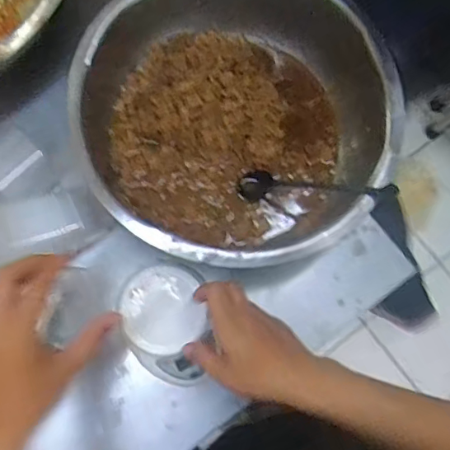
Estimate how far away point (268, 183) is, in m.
0.611
